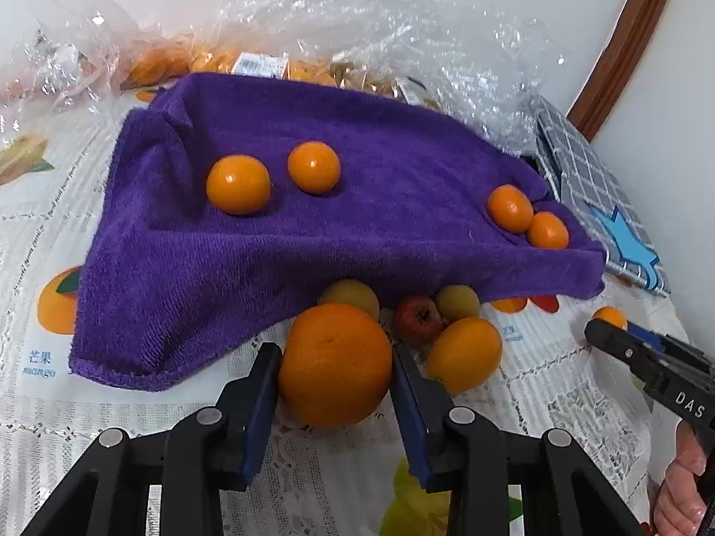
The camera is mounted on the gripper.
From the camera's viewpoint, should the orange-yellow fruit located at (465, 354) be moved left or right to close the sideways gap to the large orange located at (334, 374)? left
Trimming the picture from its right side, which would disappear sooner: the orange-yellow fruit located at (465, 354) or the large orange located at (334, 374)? the orange-yellow fruit
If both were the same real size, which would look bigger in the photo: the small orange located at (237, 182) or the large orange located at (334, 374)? the large orange
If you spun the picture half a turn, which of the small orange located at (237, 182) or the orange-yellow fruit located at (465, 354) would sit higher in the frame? the orange-yellow fruit
